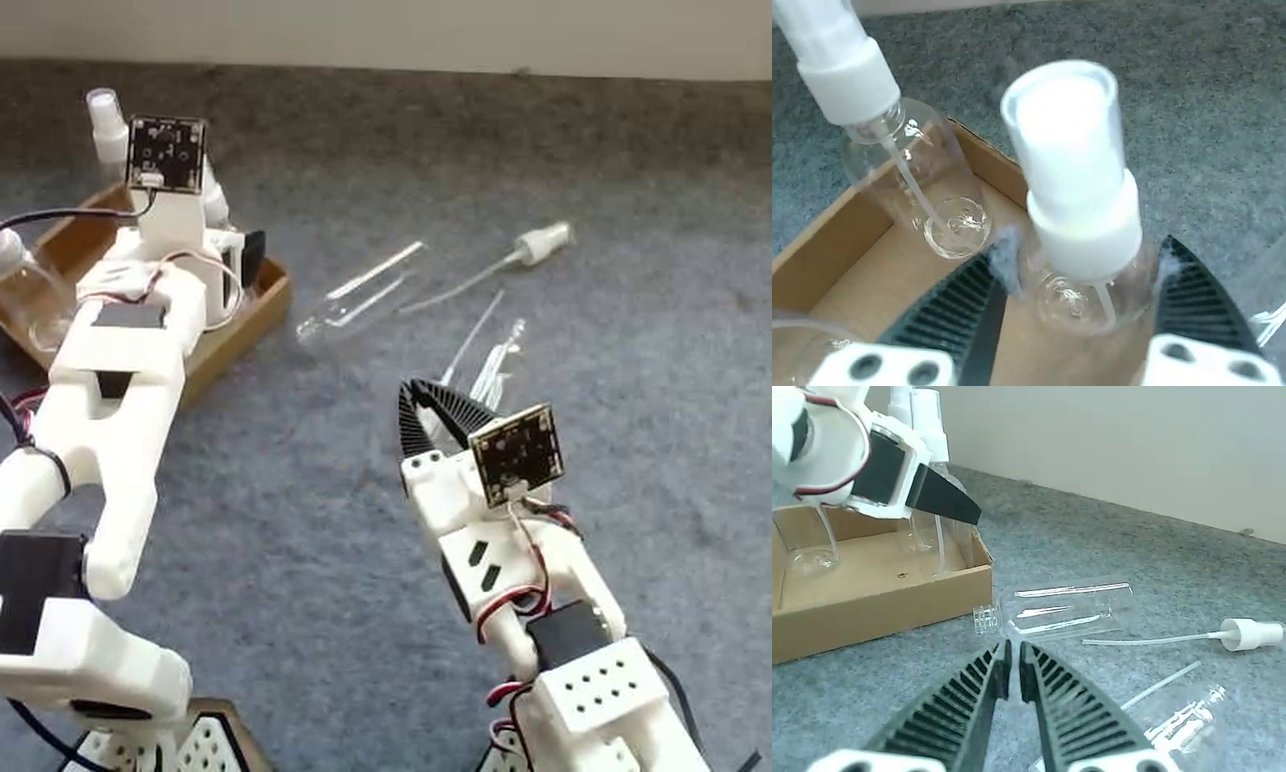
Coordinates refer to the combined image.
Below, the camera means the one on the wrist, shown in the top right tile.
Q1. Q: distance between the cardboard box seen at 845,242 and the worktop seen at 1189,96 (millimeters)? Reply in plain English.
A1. I'd say 220 mm.

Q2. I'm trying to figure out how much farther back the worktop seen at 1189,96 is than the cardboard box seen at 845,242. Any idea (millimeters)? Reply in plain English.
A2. The worktop seen at 1189,96 is 46 mm farther back.

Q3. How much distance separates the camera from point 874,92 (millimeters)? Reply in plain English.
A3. Roughly 102 mm from the viewpoint.

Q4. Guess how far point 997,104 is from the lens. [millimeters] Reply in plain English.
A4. About 244 mm from the camera.

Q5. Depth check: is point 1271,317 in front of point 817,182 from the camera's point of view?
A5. yep

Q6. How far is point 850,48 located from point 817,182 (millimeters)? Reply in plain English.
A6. 166 mm or so.

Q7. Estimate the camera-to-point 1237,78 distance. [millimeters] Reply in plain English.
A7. Somewhere near 234 mm.

